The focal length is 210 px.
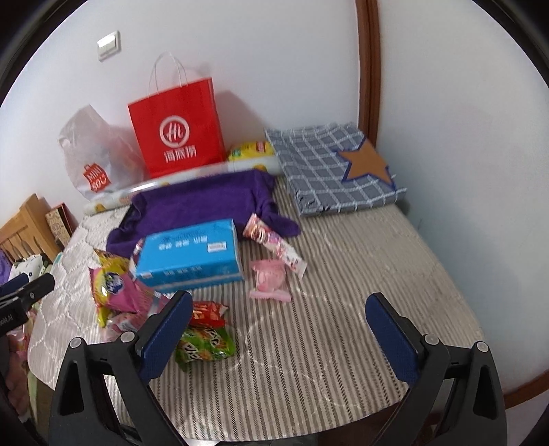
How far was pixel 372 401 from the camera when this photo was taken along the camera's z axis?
0.544 feet

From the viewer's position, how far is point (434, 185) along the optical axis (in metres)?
0.40

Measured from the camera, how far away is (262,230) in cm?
32.2

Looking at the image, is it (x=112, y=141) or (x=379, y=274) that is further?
(x=112, y=141)

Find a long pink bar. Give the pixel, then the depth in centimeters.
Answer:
(275,242), 31.0 centimeters

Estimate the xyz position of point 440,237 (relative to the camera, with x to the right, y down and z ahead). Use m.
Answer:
(0.395, 0.009, 0.406)

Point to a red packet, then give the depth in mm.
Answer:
(208, 312), 218 mm

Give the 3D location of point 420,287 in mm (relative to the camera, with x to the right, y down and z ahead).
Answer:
(223, 84, 271)

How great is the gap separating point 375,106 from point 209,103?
0.50 meters

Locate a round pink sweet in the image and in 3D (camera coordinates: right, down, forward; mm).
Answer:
[271, 278], at (-10, 60, 281)

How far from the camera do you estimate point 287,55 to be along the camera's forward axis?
45.3 centimetres

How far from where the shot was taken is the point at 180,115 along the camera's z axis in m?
0.42

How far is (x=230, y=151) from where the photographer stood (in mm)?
567

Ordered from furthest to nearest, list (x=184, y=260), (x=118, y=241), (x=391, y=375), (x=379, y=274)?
(x=118, y=241), (x=379, y=274), (x=184, y=260), (x=391, y=375)

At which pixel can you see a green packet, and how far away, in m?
(206, 345), 0.202 m

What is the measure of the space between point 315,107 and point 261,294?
0.58 meters

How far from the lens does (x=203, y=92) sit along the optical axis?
391 millimetres

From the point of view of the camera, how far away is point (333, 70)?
495 mm

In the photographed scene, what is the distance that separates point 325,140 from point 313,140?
0.116 ft

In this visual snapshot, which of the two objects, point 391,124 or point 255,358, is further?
point 391,124

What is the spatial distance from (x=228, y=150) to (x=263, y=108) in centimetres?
16.7
